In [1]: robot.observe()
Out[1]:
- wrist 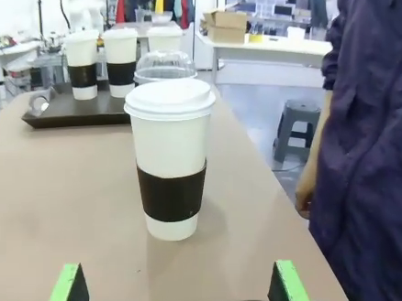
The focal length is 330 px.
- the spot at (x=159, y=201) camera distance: 34 centimeters
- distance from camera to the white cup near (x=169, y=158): 31 centimeters
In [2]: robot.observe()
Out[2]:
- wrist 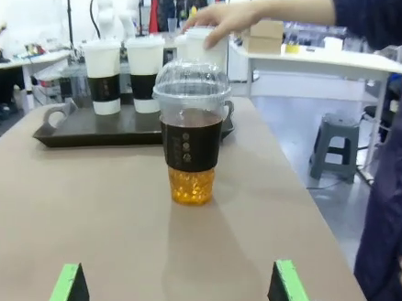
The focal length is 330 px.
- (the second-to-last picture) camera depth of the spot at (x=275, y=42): 204 centimeters
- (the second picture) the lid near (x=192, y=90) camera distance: 36 centimeters
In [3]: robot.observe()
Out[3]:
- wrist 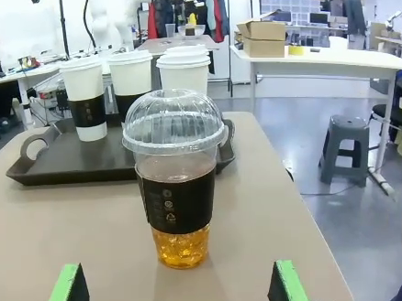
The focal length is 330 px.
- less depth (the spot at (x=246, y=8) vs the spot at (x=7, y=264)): the spot at (x=7, y=264)
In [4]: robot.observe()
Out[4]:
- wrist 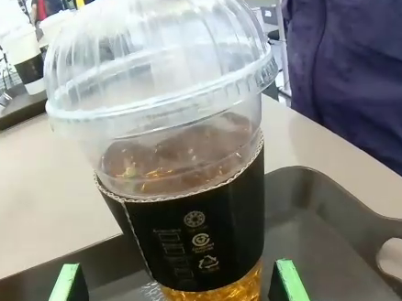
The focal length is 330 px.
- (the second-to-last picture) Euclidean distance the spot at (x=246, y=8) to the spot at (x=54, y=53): 309 centimeters
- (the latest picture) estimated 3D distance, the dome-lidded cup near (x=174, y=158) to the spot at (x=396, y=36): 35 centimeters
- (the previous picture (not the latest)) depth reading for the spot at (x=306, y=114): 353 centimeters
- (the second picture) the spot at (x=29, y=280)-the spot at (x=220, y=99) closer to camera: the spot at (x=29, y=280)
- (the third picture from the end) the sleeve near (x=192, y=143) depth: 38 centimeters
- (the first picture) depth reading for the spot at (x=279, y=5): 551 centimeters
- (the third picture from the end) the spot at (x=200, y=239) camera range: 36 centimeters
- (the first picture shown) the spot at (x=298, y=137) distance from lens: 259 centimeters
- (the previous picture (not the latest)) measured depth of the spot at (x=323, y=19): 529 centimeters
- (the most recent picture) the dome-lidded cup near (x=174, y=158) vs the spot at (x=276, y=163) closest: the dome-lidded cup near (x=174, y=158)
